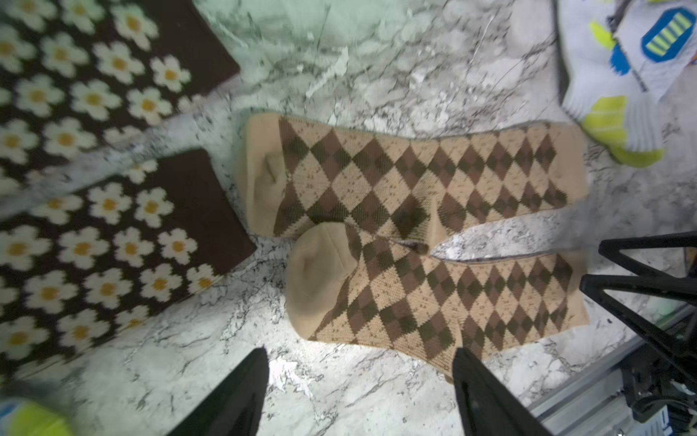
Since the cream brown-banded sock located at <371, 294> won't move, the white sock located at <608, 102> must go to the left in the image to meet it.
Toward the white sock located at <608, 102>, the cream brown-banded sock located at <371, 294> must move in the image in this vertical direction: up.
